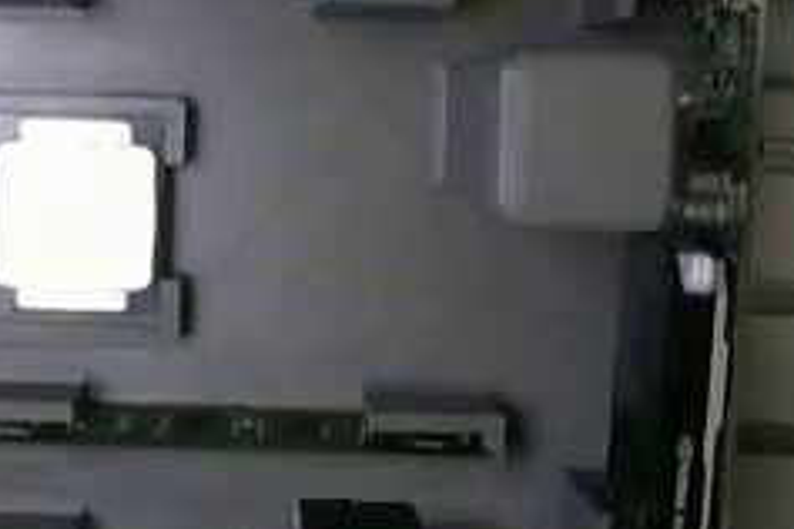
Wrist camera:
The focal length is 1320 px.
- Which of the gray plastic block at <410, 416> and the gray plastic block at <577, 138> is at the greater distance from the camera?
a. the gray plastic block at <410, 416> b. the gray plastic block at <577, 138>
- a
